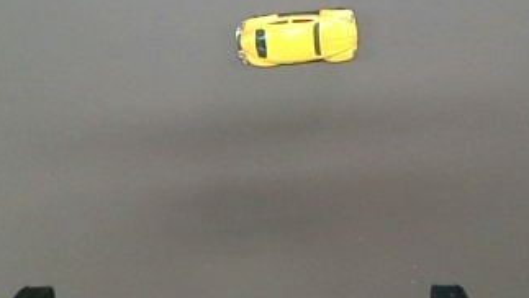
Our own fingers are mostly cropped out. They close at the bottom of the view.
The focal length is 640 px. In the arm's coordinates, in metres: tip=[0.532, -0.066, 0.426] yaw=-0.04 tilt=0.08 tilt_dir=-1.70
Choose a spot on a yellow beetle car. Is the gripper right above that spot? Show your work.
Yellow beetle car: at (297, 36)
Where the gripper would land: (276, 50)
Error right in the image ~ 0.018 m
Error up in the image ~ 0.012 m
Image right, in the arm's axes = (cos(yaw), sin(yaw)) = (cos(-0.04), sin(-0.04)) = (0.999, -0.040)
Image up, in the arm's axes = (-sin(yaw), cos(yaw)) = (0.040, 0.999)
Move = error right * image right + error up * image up = 0.018 * (0.999, -0.040) + 0.012 * (0.040, 0.999) = (0.018, 0.011) m
Target = tip + move = (0.532, -0.066) + (0.018, 0.011) = (0.550, -0.055) m
Distance to move = sqrt(0.018**2 + 0.011**2) = 0.021 m
Lined up (within 0.02 m)? 0.021 >= 0.02, so no
